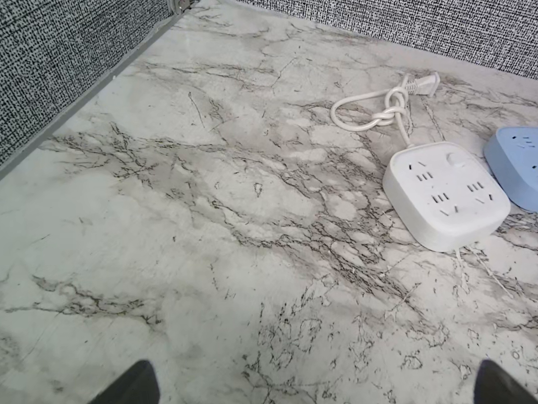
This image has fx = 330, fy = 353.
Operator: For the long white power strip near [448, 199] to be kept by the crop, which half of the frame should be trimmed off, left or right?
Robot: Left
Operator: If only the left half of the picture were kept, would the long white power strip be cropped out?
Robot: Yes
